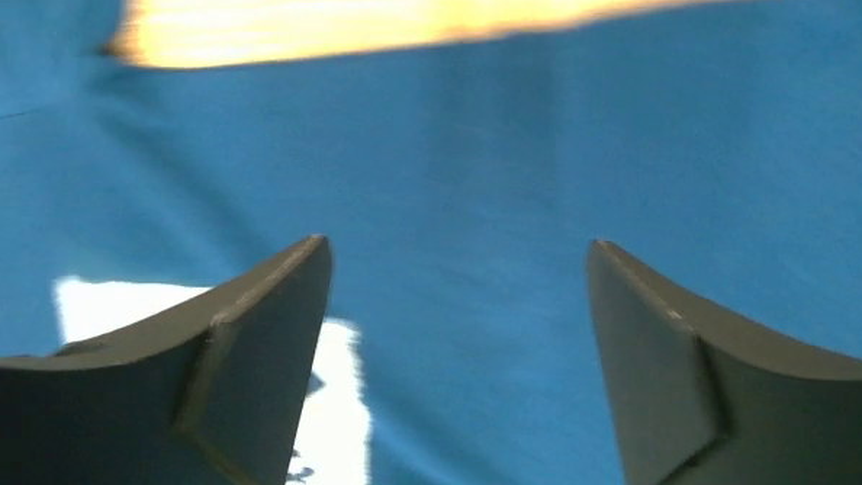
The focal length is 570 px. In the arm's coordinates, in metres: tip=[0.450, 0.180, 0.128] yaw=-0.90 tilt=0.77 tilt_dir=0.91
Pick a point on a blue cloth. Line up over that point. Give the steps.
Blue cloth: pixel (742, 140)
Spot straight below the gripper: (513, 191)
Gap right in the image ~ 0.094 m
Gap up in the image ~ 0.025 m
Image right, in the arm's axes = (cos(yaw), sin(yaw)) = (cos(-0.90), sin(-0.90)) = (0.622, -0.783)
Image up, in the arm's axes = (-sin(yaw), cos(yaw)) = (0.783, 0.622)
Move = gap right * image right + gap up * image up = 0.094 * (0.622, -0.783) + 0.025 * (0.783, 0.622) = (0.078, -0.058) m
Goal = tip + move = (0.450, 0.180) + (0.078, -0.058) = (0.528, 0.122) m
Distance to move = sqrt(0.078**2 + (-0.058)**2) = 0.097 m
Lined up before moving (within 0.02 m)? 0.097 >= 0.02, so no
